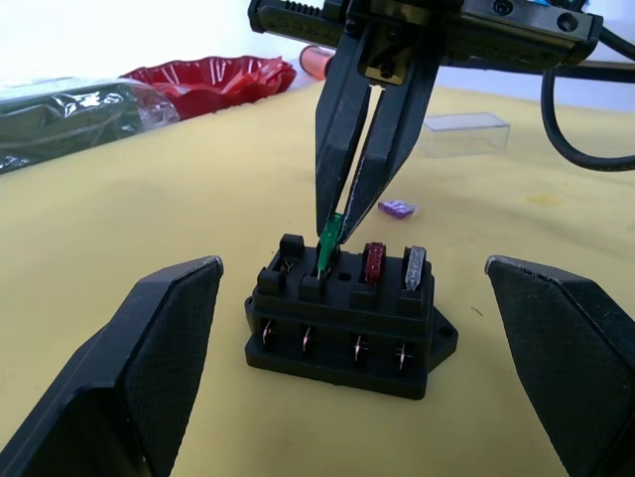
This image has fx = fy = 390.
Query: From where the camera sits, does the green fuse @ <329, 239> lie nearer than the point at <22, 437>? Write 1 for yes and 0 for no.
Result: 0
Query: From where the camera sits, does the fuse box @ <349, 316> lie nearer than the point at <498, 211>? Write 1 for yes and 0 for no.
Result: 1
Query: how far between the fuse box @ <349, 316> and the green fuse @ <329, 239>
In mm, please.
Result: about 27 mm
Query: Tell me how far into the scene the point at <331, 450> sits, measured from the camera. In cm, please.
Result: about 12.1 cm
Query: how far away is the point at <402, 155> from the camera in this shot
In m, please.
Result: about 0.129 m
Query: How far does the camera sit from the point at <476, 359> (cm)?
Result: about 14.9 cm
